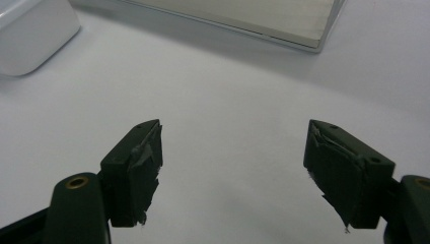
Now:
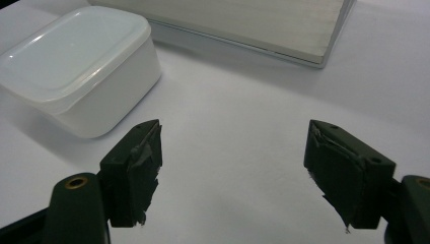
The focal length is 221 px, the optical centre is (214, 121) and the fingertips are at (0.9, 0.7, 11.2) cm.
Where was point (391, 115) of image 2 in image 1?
[390, 101]
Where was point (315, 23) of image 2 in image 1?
[312, 6]
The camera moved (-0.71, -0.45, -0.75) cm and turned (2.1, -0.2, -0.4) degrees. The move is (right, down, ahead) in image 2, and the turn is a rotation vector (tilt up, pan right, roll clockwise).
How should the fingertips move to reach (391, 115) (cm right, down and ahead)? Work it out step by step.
Same point in image 1: (390, 101)
Lens distortion: small
Corrected for the turn = (390, 101) rotated by (-2.1, 0.2, 0.4) degrees = (391, 110)
Shift in y = 110 − 115 = -5 px, too small to triangulate
Depth by eye ≈ 19.5 cm
Right of the camera ≈ 15.8 cm
Down from the camera ≈ -0.6 cm
From the fingertips = (right, down, depth) − fingertips = (15.8, -0.6, 19.5) − (0.9, 0.7, 11.2) = (14.9, -1.3, 8.3) cm
If I closed now, would that point be between the fingertips? no
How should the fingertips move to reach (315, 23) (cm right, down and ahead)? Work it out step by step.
Same point in image 1: (312, 6)
Lens distortion: small
Corrected for the turn = (312, 6) rotated by (-2.1, 0.2, 0.4) degrees = (312, 17)
Shift in y = 17 − 23 = -6 px, too small to triangulate
Depth by eye ≈ 25.9 cm
Right of the camera ≈ 12.0 cm
Down from the camera ≈ -11.5 cm
From the fingertips = (right, down, depth) − fingertips = (12.0, -11.5, 25.9) − (0.9, 0.7, 11.2) = (11.1, -12.2, 14.7) cm
If I closed now, would that point be between the fingertips? no
